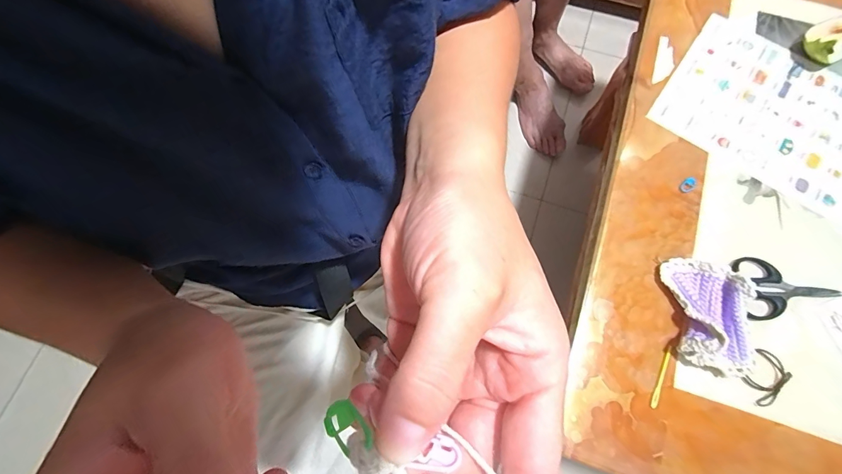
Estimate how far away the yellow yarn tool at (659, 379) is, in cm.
41.1
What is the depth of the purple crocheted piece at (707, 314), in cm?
40.7
